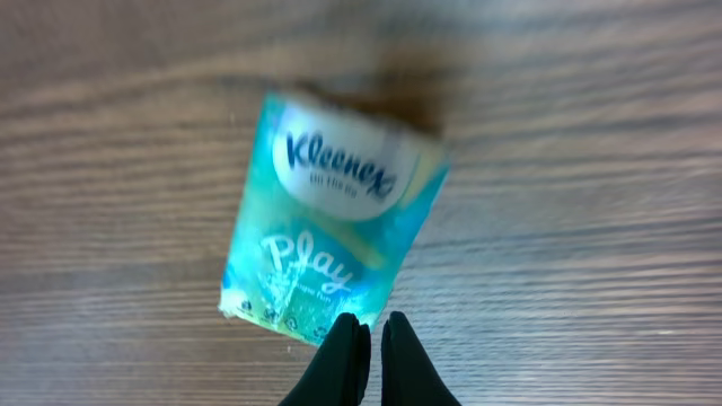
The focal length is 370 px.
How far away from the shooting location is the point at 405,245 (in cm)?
10.8

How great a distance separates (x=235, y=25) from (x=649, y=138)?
13.1cm

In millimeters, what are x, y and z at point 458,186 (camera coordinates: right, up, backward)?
(32, 6, -122)

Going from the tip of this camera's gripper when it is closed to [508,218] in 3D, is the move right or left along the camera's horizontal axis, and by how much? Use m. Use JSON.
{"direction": "right", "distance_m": 0.050}

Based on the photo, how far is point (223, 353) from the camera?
0.164 meters

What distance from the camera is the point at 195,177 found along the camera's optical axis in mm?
134

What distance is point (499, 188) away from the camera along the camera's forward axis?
12.0 cm

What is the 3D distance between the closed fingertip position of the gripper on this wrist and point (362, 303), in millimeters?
13

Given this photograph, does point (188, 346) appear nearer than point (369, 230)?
No

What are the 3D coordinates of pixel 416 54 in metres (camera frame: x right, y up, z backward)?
(0.016, 0.045, -0.109)

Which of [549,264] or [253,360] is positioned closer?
[549,264]

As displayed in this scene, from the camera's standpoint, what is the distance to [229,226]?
14.0cm

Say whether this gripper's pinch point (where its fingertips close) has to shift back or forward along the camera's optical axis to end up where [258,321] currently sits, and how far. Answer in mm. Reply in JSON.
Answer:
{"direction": "forward", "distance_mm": 22}

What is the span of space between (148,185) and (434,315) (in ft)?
0.394

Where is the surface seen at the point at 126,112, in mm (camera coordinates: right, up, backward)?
(-84, 33, -129)

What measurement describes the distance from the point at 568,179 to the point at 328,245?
0.078m

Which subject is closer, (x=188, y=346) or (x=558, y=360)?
(x=558, y=360)

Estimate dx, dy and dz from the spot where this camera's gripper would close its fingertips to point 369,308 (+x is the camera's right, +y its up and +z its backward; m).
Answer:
(0.003, 0.003, -0.014)

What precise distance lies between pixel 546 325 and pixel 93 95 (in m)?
0.185

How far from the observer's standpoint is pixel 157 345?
0.168 metres

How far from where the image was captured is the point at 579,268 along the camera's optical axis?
0.126m

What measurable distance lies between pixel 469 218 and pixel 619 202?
0.154 feet

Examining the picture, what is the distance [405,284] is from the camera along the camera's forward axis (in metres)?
0.138

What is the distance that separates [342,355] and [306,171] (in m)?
0.047

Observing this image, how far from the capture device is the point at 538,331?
0.450 feet

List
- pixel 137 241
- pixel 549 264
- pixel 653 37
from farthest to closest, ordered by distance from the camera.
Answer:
1. pixel 137 241
2. pixel 549 264
3. pixel 653 37

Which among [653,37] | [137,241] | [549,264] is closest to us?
[653,37]
